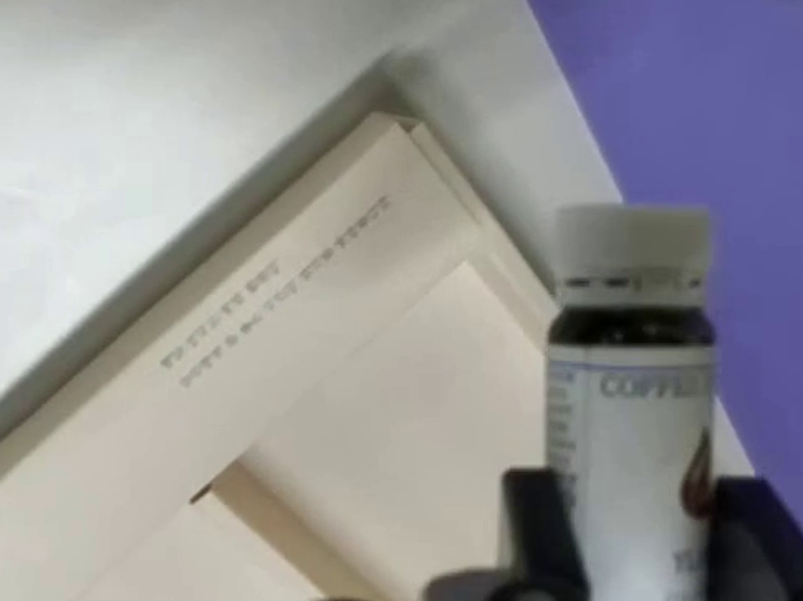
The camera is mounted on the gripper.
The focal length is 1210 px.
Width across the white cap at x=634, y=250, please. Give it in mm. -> 13 mm.
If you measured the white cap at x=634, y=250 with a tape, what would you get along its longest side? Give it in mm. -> 20 mm.
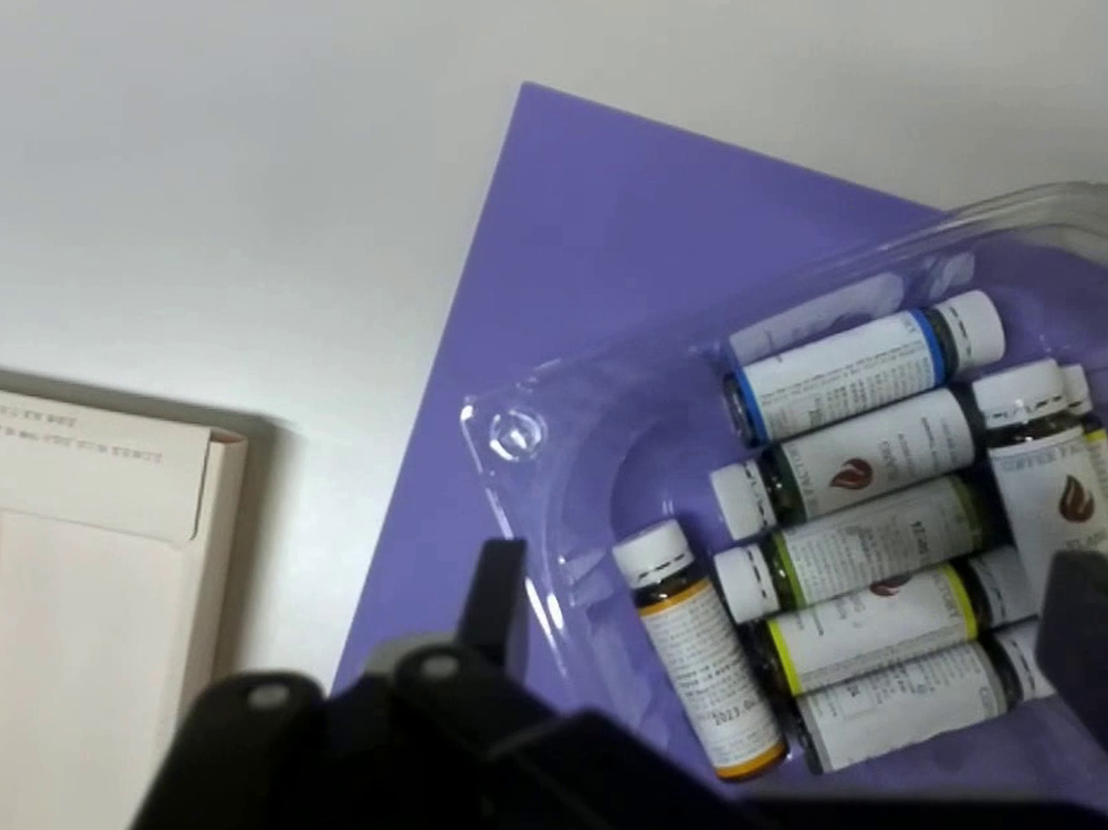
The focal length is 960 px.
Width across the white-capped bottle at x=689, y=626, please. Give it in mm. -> 24 mm.
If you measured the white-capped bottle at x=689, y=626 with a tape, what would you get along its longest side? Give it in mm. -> 78 mm.
